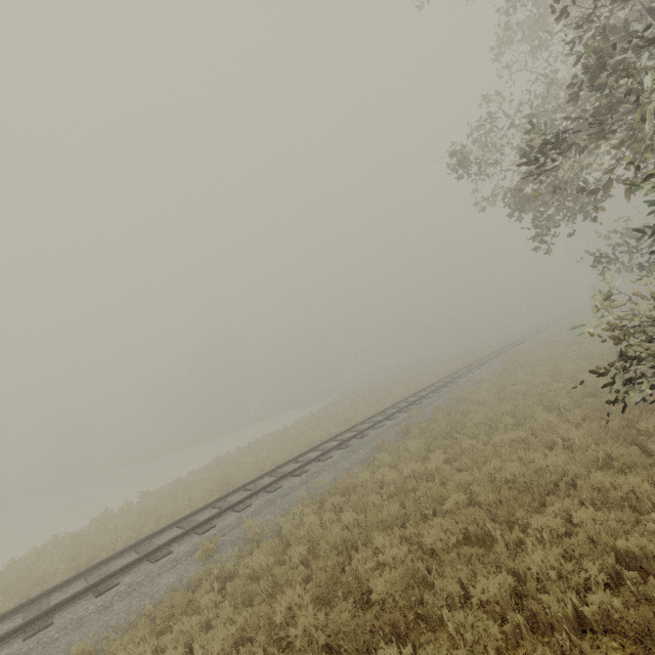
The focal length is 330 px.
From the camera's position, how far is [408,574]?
5.05 metres

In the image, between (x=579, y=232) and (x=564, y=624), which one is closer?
(x=564, y=624)

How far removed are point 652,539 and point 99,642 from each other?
9.54 m

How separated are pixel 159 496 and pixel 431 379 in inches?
904

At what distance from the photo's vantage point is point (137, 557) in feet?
27.8

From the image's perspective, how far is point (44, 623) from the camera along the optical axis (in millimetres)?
6934

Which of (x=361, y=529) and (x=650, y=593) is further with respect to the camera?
(x=361, y=529)

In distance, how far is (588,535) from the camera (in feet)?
16.6

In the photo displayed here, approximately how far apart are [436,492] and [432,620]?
2858 mm

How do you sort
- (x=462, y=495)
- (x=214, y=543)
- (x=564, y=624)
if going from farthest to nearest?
(x=214, y=543) → (x=462, y=495) → (x=564, y=624)

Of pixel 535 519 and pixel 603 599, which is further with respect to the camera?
pixel 535 519

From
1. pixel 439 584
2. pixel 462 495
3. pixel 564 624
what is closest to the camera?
pixel 564 624

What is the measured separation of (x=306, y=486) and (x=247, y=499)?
1.99 meters

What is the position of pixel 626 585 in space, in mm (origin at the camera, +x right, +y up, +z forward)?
(3831, -3307, 4191)

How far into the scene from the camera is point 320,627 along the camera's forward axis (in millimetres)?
4832

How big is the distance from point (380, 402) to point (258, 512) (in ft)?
47.8

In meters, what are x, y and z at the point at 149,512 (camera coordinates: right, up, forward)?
(-7.82, -8.13, 14.42)

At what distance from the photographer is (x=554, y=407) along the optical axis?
1132 centimetres

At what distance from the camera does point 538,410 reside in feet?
35.1

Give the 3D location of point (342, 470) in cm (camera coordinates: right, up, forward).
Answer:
(52, -500, 1147)

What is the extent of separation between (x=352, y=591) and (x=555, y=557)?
3.15 metres
